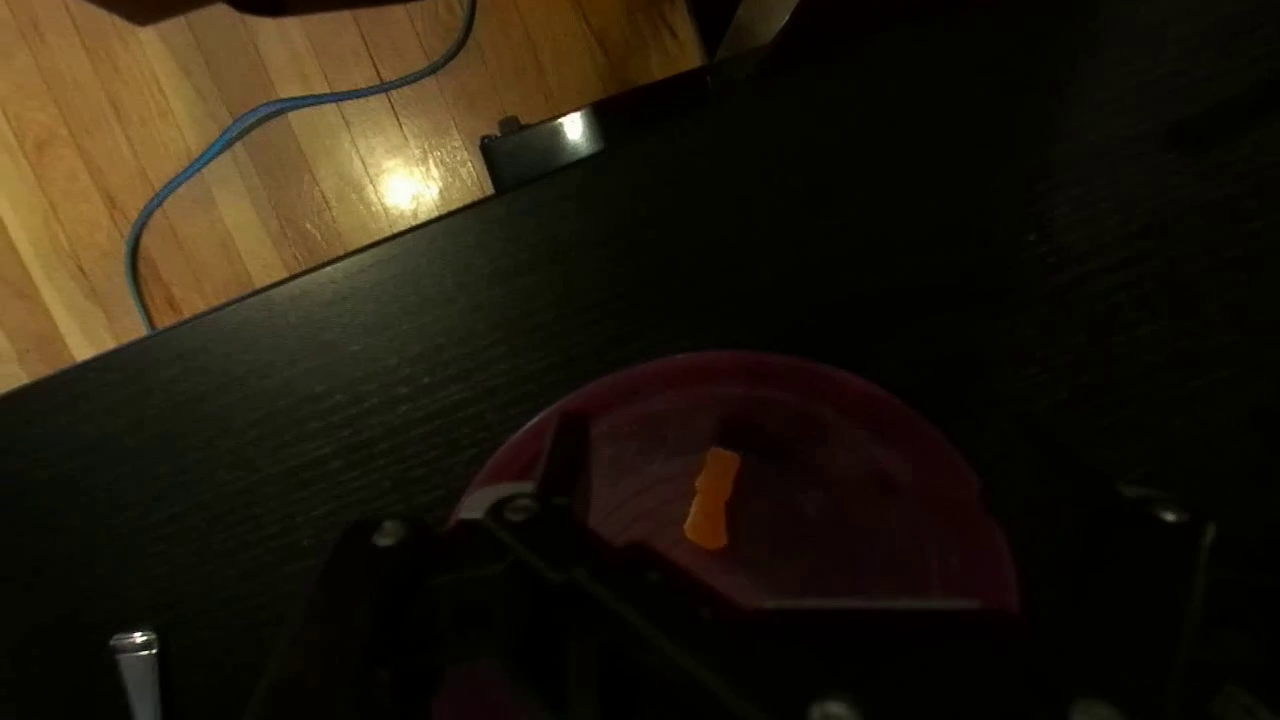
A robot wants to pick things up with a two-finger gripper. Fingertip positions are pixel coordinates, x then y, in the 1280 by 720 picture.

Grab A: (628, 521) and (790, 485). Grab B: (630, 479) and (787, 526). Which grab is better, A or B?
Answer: B

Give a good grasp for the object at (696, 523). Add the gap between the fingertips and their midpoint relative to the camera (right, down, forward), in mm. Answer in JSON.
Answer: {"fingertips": [[659, 481], [761, 505]], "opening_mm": 35, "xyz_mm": [22, 43, 241]}

